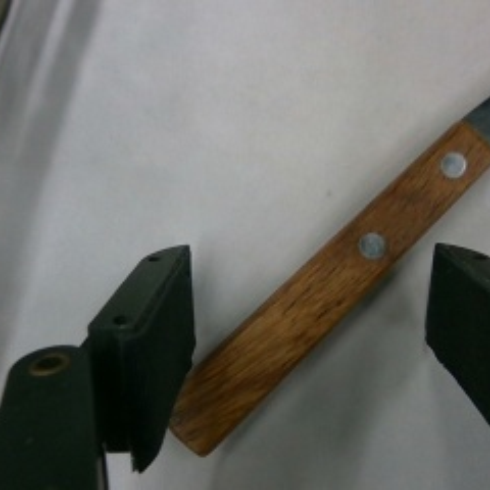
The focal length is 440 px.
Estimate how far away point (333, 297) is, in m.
0.101
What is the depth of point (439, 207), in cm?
10.2
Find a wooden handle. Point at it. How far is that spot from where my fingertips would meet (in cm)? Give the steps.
Where the fingertips would meet: pixel (313, 274), depth: about 11.4 cm
Wooden handle: pixel (237, 374), depth: about 9.9 cm
Forward = object depth - fingertip depth = 9.9 - 11.4 = -1.5 cm
Right of the fingertips: about -1.8 cm
Down from the fingertips: about 2.2 cm
Distance = sqrt(forward^2 + right^2 + down^2) = sqrt((-1.5)^2 + (-1.8)^2 + 2.2^2) = 3.2 cm
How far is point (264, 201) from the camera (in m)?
0.115
